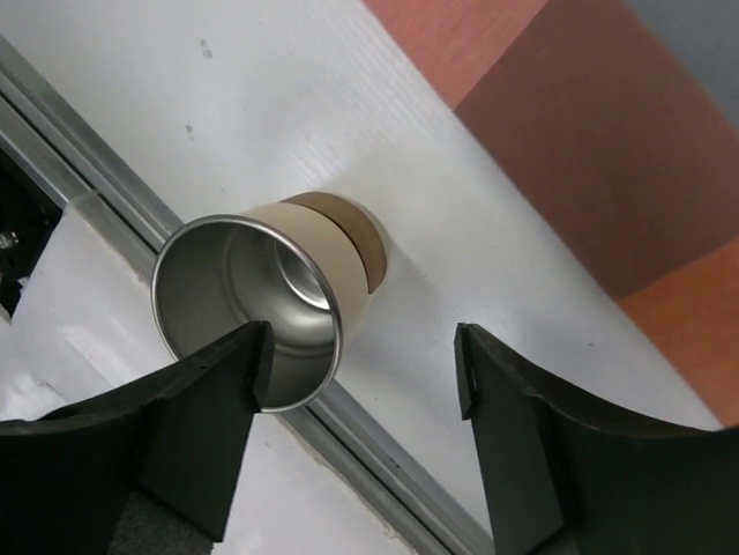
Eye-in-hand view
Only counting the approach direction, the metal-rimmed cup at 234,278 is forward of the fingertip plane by 5 cm.
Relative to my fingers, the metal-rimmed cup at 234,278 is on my left.
